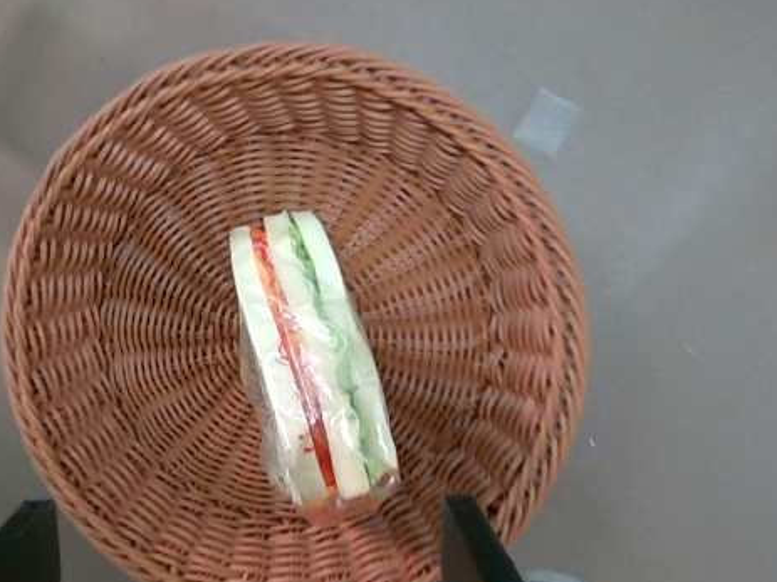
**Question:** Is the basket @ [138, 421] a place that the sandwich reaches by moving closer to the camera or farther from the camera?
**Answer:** farther

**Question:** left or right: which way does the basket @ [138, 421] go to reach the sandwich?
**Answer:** right

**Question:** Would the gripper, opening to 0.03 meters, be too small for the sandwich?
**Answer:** yes

